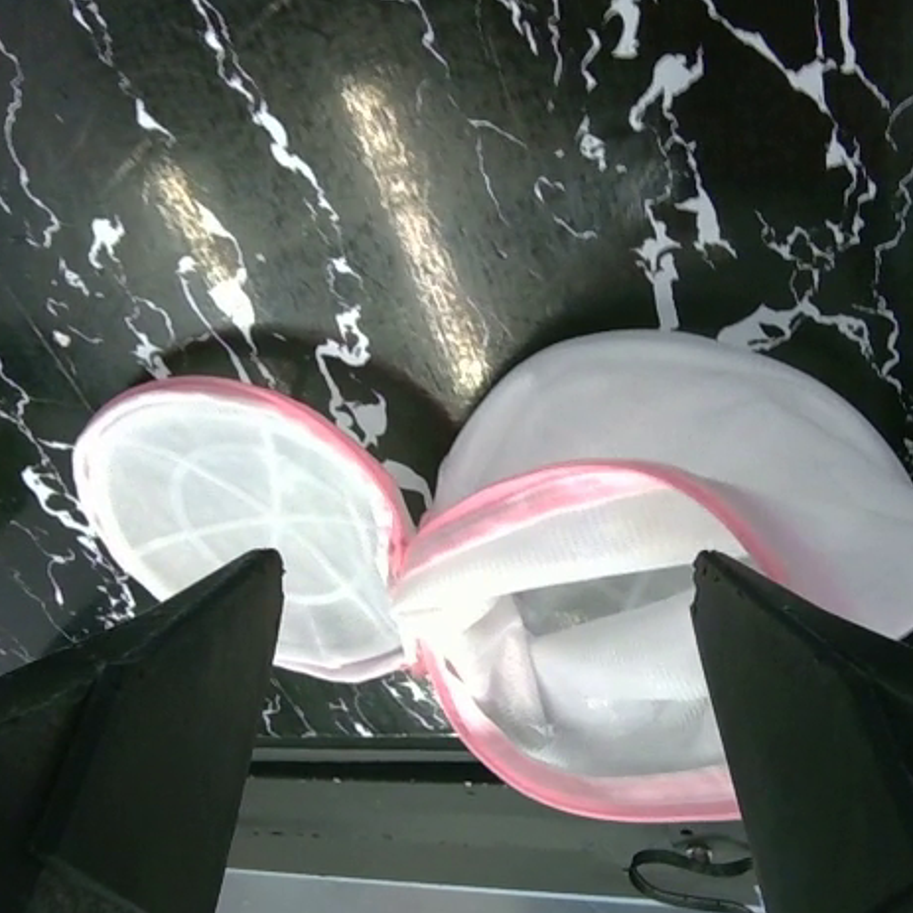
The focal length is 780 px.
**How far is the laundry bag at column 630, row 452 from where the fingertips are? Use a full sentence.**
From the fingertips, the distance to the laundry bag at column 630, row 452 comes to 0.071 m.

